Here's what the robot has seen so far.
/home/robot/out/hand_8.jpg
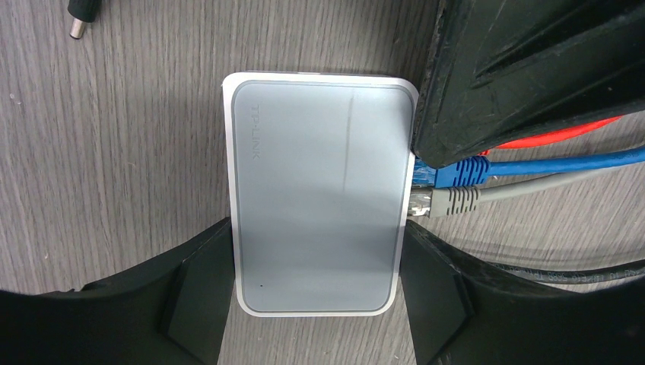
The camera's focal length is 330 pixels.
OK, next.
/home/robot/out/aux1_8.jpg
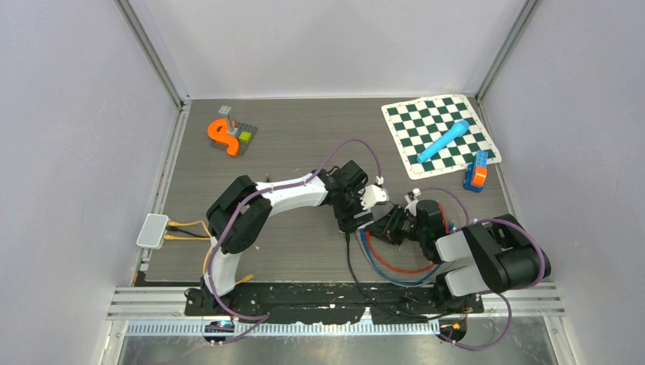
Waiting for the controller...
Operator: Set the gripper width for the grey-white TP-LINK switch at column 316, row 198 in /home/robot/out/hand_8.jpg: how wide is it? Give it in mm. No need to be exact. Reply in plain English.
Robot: My estimate is 68 mm.
